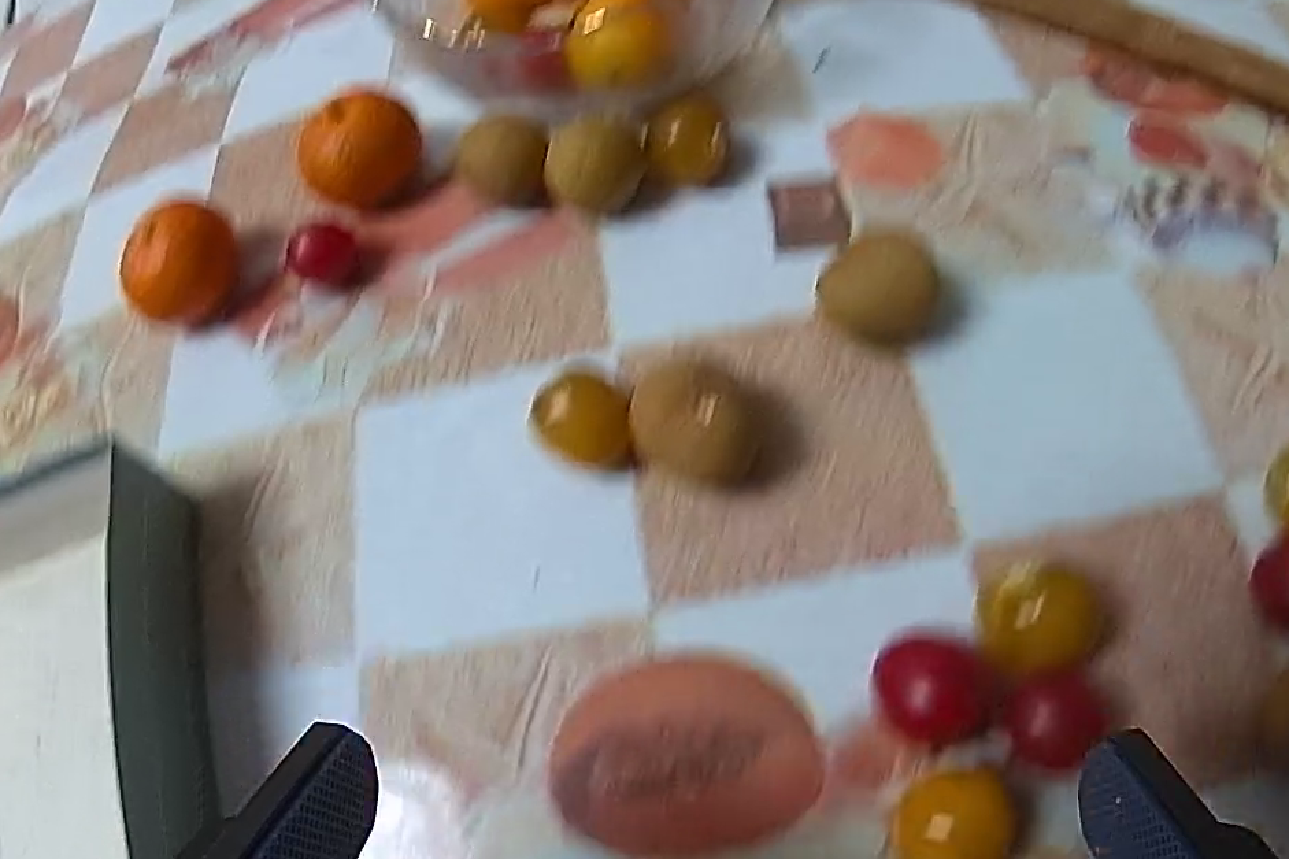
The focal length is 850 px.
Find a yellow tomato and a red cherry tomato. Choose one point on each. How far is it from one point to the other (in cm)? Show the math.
Yellow tomato: at (955, 829), depth ≈ 13.4 cm
Red cherry tomato: at (932, 687), depth ≈ 14.3 cm
Difference in the image plane ≈ 2.4 cm
Depth difference = 14.3 − 13.4 = 0.9 cm
Distance = √(difference in the image plane² + depth difference²) = √(2.4² + 0.9²) = 2.6 cm
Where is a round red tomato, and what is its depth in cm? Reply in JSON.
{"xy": [1054, 711], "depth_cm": 14.1}
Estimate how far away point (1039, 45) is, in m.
0.23
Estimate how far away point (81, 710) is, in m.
0.17
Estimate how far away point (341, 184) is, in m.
0.21
